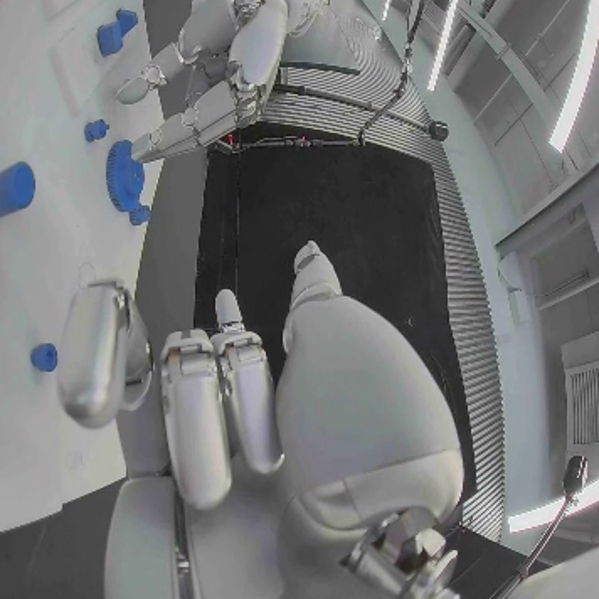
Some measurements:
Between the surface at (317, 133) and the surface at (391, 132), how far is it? 64.3cm
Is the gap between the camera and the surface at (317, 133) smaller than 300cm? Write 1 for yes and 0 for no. 1
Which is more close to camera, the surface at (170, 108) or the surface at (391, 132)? the surface at (170, 108)
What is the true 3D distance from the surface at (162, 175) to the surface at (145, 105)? 11.9cm
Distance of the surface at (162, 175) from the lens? 32.6cm
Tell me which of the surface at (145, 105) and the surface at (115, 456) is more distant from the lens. the surface at (145, 105)
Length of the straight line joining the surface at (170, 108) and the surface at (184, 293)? 33.3cm
